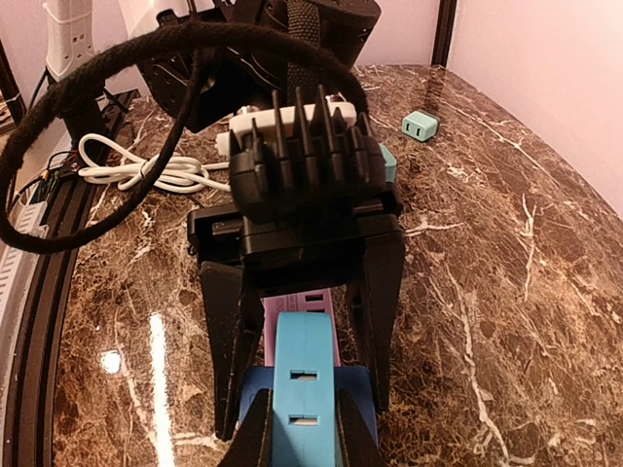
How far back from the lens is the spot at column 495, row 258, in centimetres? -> Approximately 29.5 cm
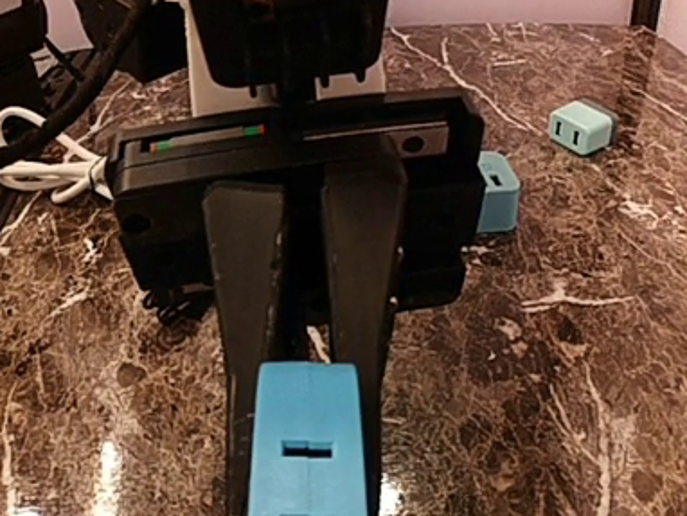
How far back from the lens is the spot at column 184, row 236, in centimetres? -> Approximately 15.3 cm
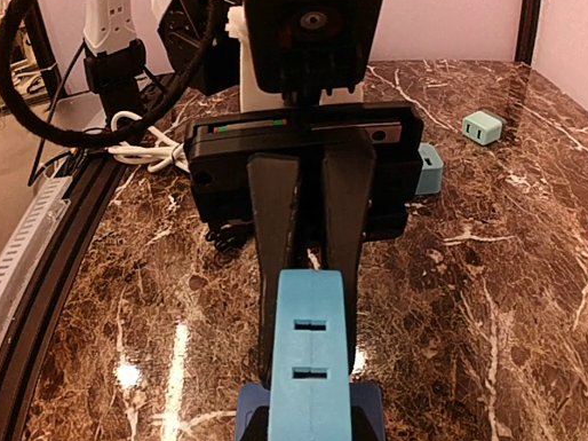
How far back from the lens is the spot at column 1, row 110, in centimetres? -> Approximately 76.3 cm
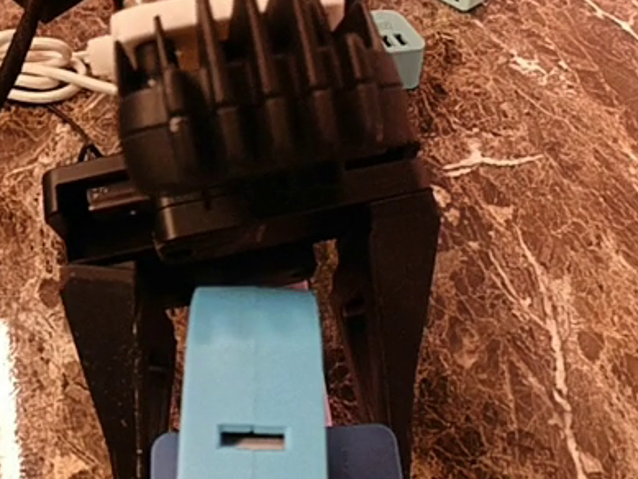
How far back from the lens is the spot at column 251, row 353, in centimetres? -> Approximately 6.4 cm
